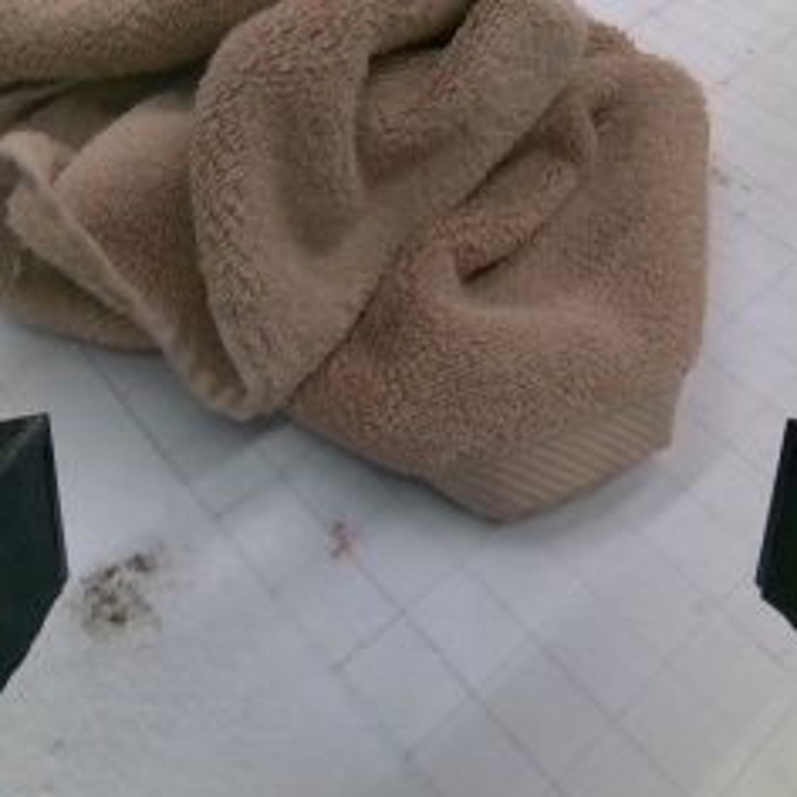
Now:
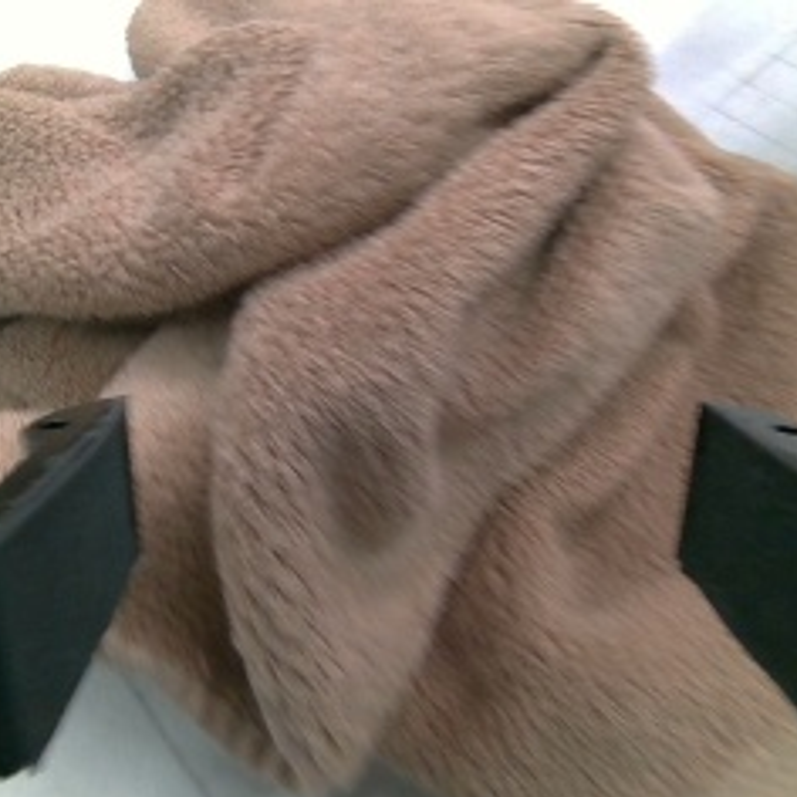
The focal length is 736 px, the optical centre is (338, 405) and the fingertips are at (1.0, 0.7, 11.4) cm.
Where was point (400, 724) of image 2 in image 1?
[322, 382]
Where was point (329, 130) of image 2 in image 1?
out of view
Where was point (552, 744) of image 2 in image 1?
[437, 385]
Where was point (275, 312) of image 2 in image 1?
[246, 26]
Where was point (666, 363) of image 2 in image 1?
[554, 173]
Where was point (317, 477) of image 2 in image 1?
[266, 140]
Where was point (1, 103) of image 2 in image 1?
out of view
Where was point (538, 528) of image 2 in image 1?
[438, 250]
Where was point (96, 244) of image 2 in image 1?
[115, 5]
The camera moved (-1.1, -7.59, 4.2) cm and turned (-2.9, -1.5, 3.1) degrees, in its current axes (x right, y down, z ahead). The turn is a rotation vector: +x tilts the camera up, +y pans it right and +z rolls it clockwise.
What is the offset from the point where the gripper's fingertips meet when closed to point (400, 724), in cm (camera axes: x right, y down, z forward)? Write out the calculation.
Same point in image 1: (322, 382)
Lens distortion: small
Without the rotation = (322, 382) rotated by (2.9, 1.5, -3.1) degrees = (339, 345)
Shift in y = 345 − 724 = -379 px
Pixels from centre = 345 − 405 = -60 px
Depth = (focal length × move down − pixels from centre × move ahead) ÷ shift = (736 × (-7.59) − (-60) × 4.2) ÷ (-379) = (-5586.24 − (-252)) ÷ (-379) = -5334.24 ÷ (-379) = 14.1 cm
Right of the camera = (x − centre x) × depth ÷ focal length = (400 − 338) × 14.1 ÷ 736 = 1.2 cm
Down from the camera = (y − centre y) × depth ÷ focal length = (724 − 405) × 14.1 ÷ 736 = 6.1 cm
From the fingertips = (right, down, depth) − fingertips = (1.2, 6.1, 14.1) − (1.0, 0.7, 11.4) = (0.2, 5.4, 2.7) cm
Between the fingers? no
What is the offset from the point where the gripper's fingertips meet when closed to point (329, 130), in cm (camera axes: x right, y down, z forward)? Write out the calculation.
Same point in image 1: out of view, so can't triangulate
Depth by eye ≈ 13.7 cm
Right of the camera = (x − centre x) × depth ÷ focal length = (329 − 338) × 13.7 ÷ 736 = -0.2 cm
Down from the camera = (y − centre y) × depth ÷ focal length = (130 − 405) × 13.7 ÷ 736 = -5.1 cm
From the fingertips = (right, down, depth) − fingertips = (-0.2, -5.1, 13.7) − (1.0, 0.7, 11.4) = (-1.2, -5.8, 2.3) cm
Between the fingers? no
